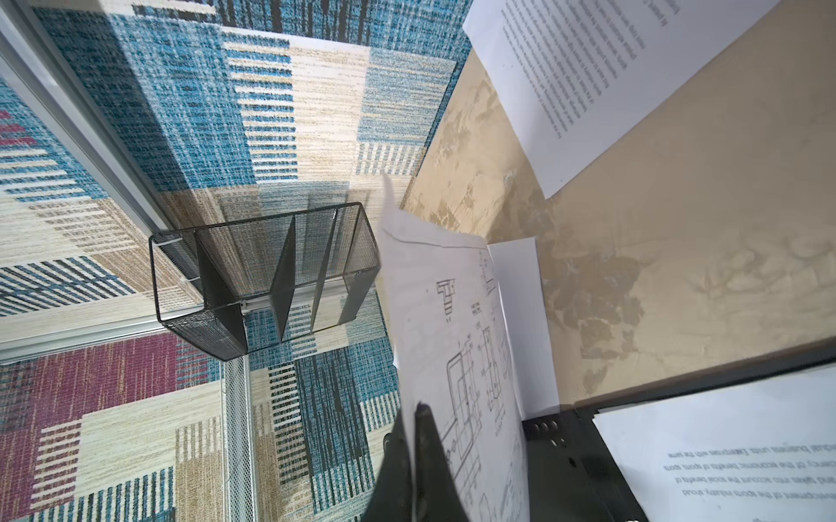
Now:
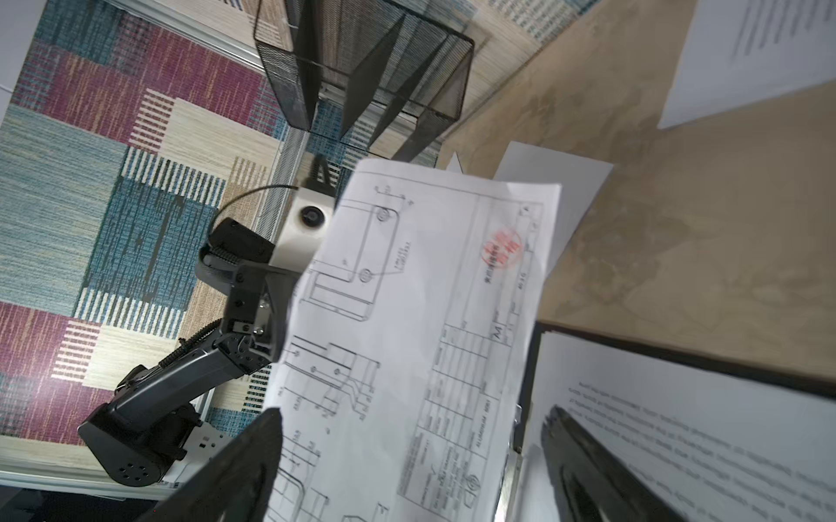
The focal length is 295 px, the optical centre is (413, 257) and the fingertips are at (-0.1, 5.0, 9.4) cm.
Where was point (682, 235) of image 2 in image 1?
[634, 267]
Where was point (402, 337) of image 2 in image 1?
out of view
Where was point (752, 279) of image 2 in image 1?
[718, 277]
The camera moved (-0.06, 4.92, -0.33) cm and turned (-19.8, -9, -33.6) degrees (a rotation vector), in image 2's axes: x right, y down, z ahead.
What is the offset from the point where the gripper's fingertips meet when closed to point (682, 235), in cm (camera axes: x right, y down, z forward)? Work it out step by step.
In image 1: (634, 267)
Lens distortion: small
Without the rotation = (634, 267) rotated by (19.8, 9, 33.6) degrees = (686, 314)
Shift in y = 314 - 235 = 79 px
Pixels from centre = 314 - 257 = 57 px
Depth = (focal length * move down - pixels from centre * move ahead) / shift = (295 * 4.92 - 57 * (-0.33)) / 79 = (1451.4 - (-18.81)) / 79 = 1470.21 / 79 = 18.6 cm
Right of the camera = (x - centre x) * depth / focal length = (682 - 413) * 18.6 / 295 = 17.0 cm
Down from the camera = (y - centre y) * depth / focal length = (235 - 257) * 18.6 / 295 = -1.4 cm
Offset = (right, down, depth) - fingertips = (17.0, -1.4, 18.6) - (-0.1, 5.0, 9.4) = (17.1, -6.4, 9.2) cm
Between the fingers? no
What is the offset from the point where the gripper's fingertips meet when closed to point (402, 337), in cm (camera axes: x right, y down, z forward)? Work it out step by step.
In image 1: out of view, so can't triangulate
Depth by eye ~ 15.9 cm
Right of the camera ~ -0.5 cm
Down from the camera ~ 4.0 cm
Offset = (right, down, depth) - fingertips = (-0.5, 4.0, 15.9) - (-0.1, 5.0, 9.4) = (-0.4, -1.0, 6.5) cm
Between the fingers? no
